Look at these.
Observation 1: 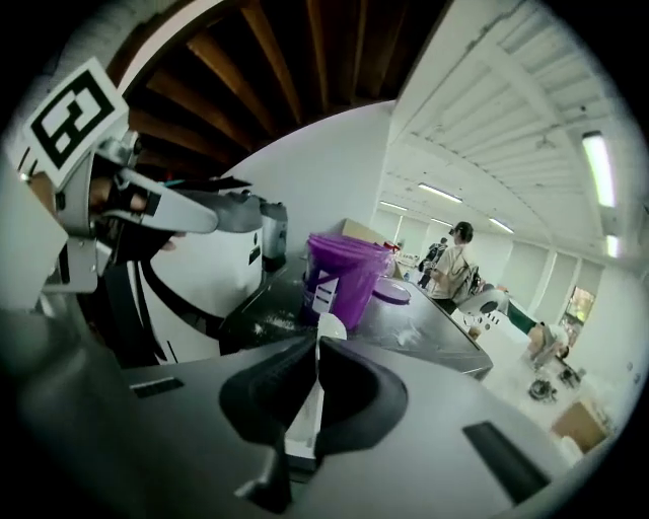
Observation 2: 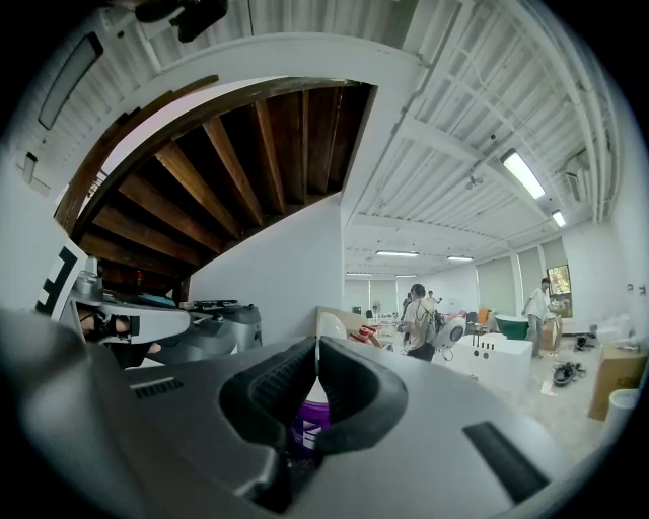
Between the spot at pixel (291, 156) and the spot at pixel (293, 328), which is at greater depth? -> The spot at pixel (293, 328).
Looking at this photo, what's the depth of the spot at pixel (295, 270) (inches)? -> Approximately 64.0 inches.
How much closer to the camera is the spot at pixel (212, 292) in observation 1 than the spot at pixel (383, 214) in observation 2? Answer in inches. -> 81.3 inches.
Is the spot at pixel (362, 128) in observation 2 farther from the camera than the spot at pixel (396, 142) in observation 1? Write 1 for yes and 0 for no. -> 0
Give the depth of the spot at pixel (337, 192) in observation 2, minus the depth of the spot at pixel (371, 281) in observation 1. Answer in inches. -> 61.7 inches.
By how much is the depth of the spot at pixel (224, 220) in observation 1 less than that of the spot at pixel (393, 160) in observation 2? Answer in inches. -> 39.2 inches.
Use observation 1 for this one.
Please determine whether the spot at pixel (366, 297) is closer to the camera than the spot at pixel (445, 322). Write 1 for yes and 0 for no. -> 1
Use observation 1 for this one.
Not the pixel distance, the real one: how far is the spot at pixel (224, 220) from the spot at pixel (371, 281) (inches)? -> Approximately 16.3 inches.
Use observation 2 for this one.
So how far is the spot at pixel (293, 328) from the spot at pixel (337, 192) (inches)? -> Approximately 65.8 inches.
